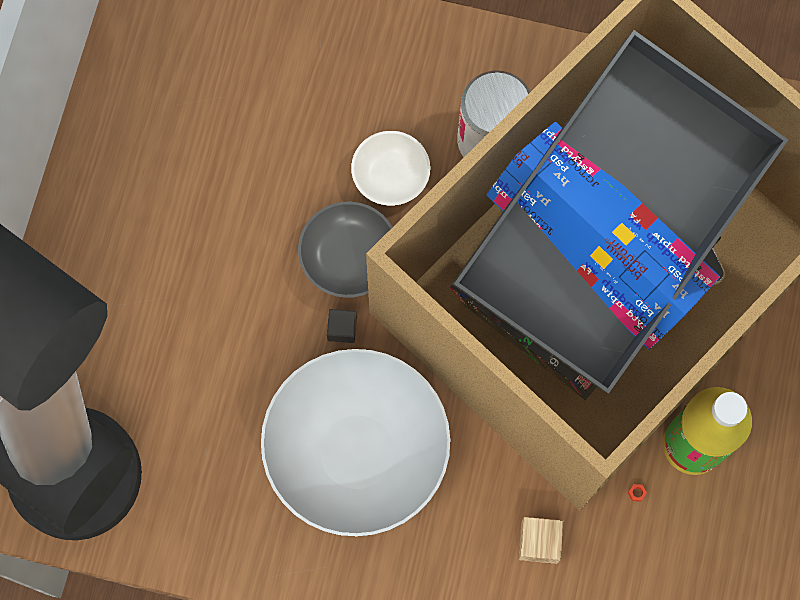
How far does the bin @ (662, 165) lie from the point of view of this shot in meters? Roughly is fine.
around 1.5 m

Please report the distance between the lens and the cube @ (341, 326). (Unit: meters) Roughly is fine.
around 1.7 m

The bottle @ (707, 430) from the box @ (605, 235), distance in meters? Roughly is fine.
around 0.2 m

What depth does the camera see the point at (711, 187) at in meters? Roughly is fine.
around 1.5 m

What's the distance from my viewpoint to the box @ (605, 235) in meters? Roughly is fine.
around 1.5 m

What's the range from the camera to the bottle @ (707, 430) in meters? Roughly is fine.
around 1.5 m

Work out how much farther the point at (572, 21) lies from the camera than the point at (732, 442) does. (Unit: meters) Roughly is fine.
around 1.0 m

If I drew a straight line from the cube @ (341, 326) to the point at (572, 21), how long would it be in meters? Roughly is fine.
around 1.0 m

